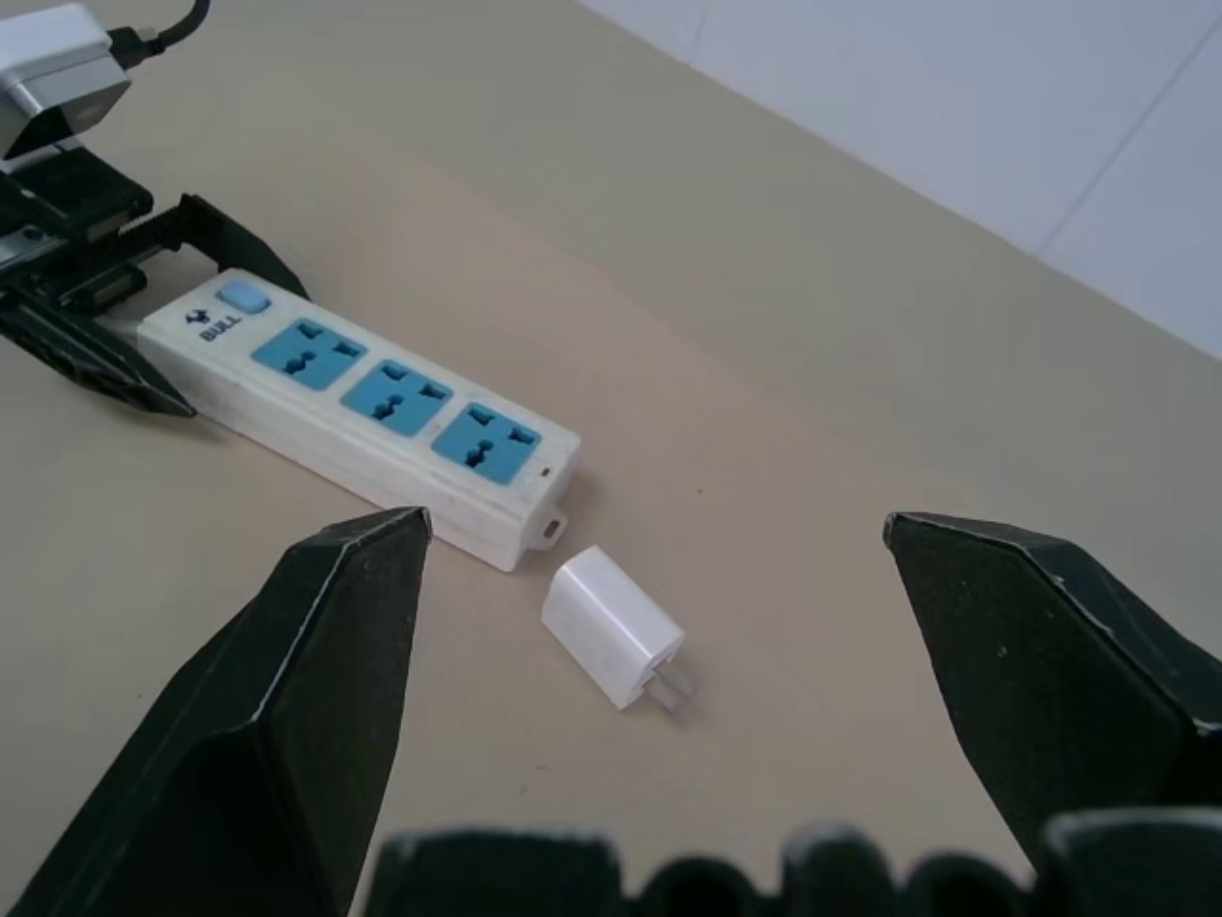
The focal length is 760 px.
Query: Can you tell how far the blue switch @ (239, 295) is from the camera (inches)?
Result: Depth: 12.1 in.
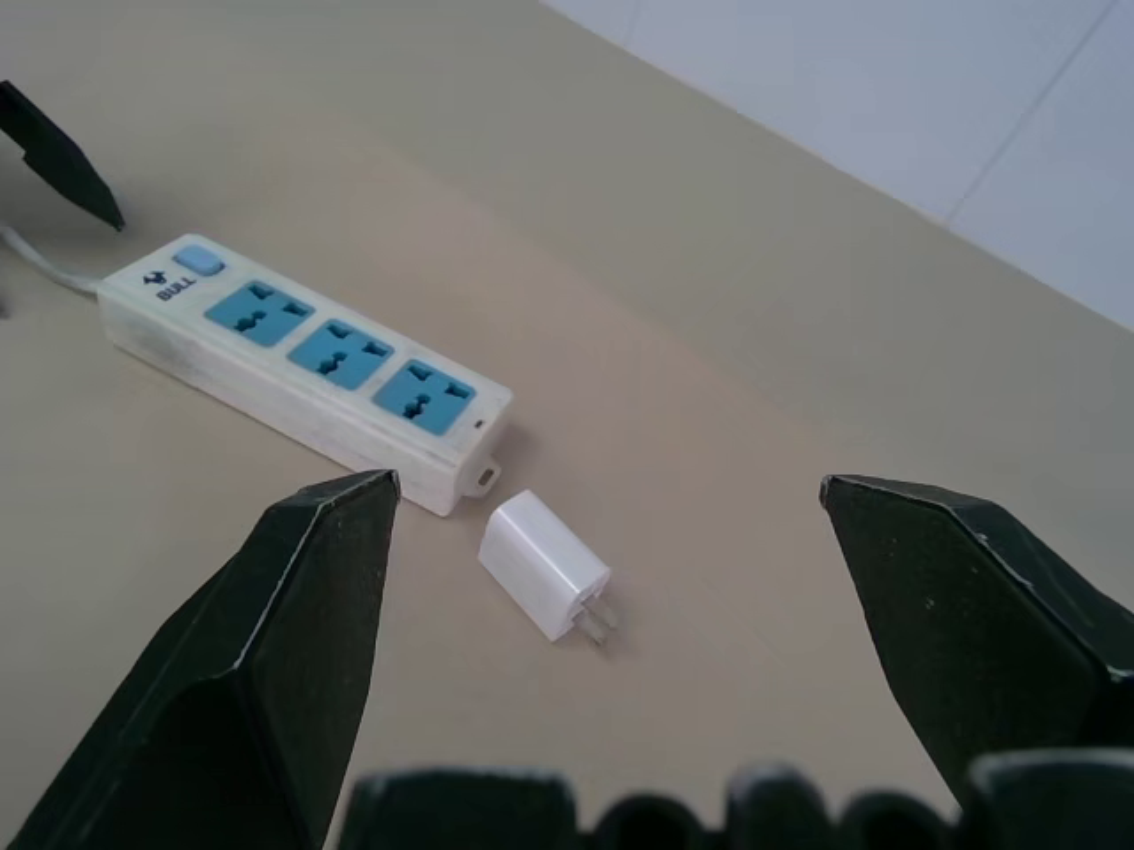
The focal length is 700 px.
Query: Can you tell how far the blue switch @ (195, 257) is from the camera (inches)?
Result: Depth: 12.0 in.
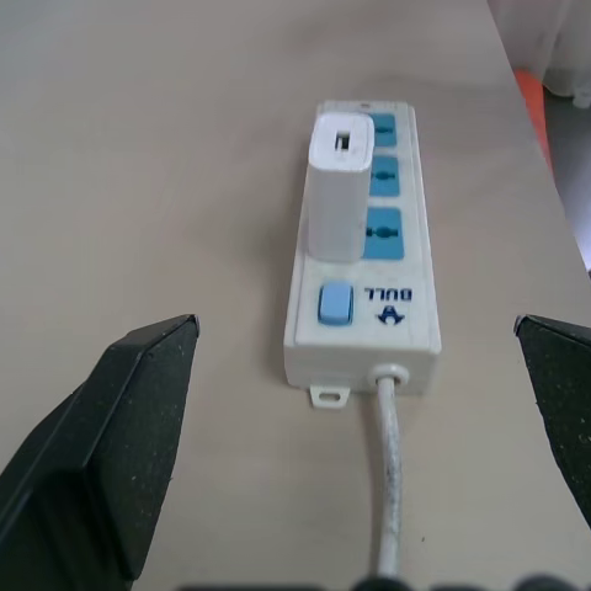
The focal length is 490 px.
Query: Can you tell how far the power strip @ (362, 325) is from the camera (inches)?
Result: Depth: 6.9 in.
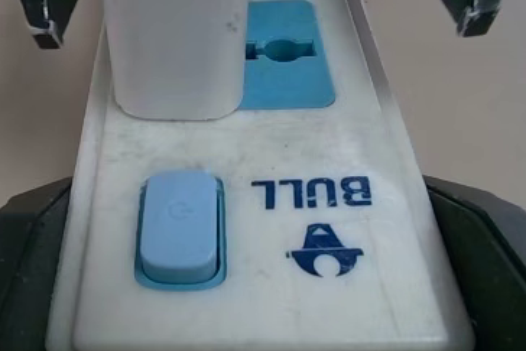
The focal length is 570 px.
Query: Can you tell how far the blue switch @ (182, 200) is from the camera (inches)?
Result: Depth: 3.4 in.
